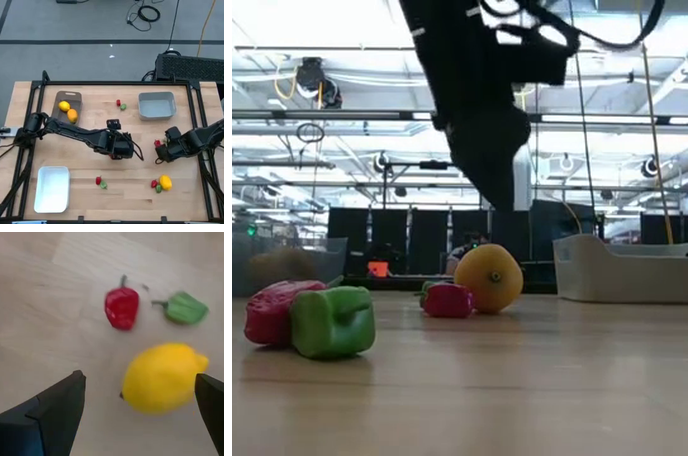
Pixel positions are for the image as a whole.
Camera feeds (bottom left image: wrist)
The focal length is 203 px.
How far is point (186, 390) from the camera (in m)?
0.150
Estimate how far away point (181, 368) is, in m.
0.145
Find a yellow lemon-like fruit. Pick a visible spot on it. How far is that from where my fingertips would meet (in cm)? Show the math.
Where the fingertips would meet: pixel (144, 379), depth ≈ 10.9 cm
Yellow lemon-like fruit: pixel (162, 377), depth ≈ 14.4 cm
Ahead = object depth - fingertip depth = 14.4 - 10.9 = 3.5 cm
Right of the fingertips ≈ 1.7 cm
Down from the fingertips ≈ 0.4 cm
Straight-line distance = sqrt(ahead^2 + right^2 + down^2) = sqrt(3.5^2 + 1.7^2 + 0.4^2) = 3.9 cm
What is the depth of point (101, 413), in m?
0.194
